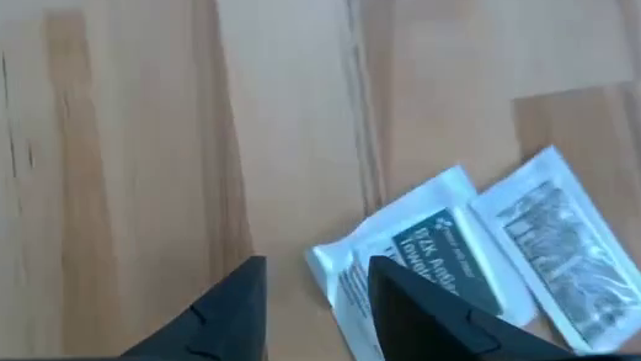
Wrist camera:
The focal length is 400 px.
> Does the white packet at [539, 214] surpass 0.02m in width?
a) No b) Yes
b
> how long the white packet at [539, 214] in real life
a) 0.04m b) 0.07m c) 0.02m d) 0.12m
b
